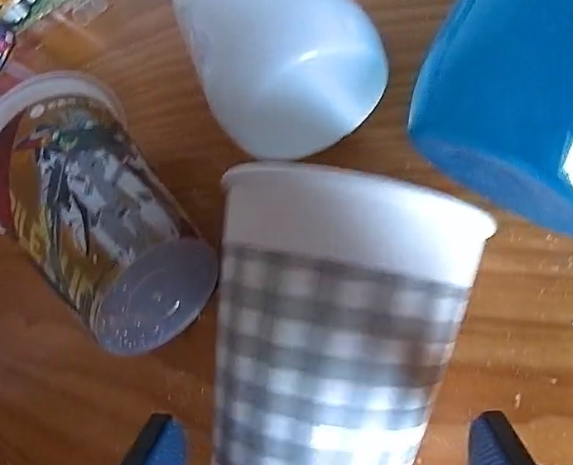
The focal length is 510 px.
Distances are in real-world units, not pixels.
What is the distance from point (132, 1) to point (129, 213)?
0.246 m

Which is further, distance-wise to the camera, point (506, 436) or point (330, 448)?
point (330, 448)

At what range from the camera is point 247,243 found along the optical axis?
11.6 centimetres

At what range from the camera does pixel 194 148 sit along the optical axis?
0.240 metres

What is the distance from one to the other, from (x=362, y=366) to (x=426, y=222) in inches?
1.34

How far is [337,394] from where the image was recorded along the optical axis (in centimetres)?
10.8

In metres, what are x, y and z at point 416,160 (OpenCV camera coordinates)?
(0.044, -0.025, 0.170)

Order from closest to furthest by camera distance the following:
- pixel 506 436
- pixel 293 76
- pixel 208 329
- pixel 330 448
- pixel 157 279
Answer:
pixel 506 436, pixel 330 448, pixel 293 76, pixel 157 279, pixel 208 329

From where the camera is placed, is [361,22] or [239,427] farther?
[361,22]

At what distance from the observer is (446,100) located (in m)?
0.112

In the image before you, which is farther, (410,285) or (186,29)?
(186,29)

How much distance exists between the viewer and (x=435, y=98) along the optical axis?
115mm

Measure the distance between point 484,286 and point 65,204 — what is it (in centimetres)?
14.4

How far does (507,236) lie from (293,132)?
7.8cm

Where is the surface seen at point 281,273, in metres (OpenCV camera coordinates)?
(-0.001, 0.009, 0.110)

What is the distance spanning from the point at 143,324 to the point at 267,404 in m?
0.085

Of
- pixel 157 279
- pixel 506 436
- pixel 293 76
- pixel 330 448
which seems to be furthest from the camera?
pixel 157 279

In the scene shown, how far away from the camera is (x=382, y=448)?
112 mm

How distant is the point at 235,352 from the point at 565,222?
8.8cm

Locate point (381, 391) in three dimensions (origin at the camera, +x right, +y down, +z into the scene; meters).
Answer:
(0.021, 0.035, 0.109)

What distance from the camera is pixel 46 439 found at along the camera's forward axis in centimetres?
25.2

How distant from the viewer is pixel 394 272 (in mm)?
103

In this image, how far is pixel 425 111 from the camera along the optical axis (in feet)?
0.385
